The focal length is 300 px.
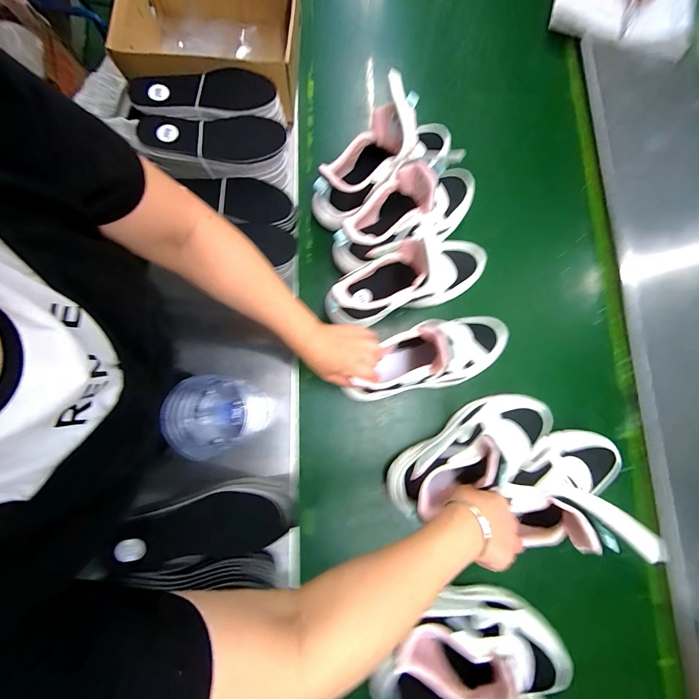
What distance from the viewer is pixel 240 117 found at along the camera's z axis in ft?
1.483

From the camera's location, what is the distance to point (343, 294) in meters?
0.425

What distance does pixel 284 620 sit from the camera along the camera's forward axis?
0.724 feet

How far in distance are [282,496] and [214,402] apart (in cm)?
16.8

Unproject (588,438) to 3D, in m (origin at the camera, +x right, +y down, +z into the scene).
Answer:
(0.353, 0.132, 0.447)

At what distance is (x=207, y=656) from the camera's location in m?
0.178

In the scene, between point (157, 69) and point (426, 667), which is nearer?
point (426, 667)

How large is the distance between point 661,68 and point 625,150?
167 millimetres

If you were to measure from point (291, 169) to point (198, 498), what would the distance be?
53.8cm

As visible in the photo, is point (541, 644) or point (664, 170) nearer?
point (541, 644)

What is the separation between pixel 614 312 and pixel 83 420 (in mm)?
743

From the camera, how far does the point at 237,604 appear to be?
0.720 ft

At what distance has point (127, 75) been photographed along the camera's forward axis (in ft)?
1.488

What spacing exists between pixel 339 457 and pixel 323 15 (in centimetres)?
138.2

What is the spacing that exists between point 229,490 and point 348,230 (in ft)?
1.306

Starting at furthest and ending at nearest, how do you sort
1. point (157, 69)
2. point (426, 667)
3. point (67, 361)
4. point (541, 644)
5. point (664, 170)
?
point (664, 170)
point (157, 69)
point (541, 644)
point (426, 667)
point (67, 361)

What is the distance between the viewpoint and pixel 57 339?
0.166 meters

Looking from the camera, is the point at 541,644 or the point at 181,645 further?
the point at 541,644

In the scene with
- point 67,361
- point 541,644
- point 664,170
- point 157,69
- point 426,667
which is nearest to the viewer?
point 67,361

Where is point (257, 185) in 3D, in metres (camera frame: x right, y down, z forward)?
(-0.146, -0.259, 0.477)

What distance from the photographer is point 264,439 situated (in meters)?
0.465

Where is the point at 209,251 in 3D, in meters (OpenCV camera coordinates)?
(-0.139, -0.097, 0.299)

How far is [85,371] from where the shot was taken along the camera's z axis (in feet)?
0.578
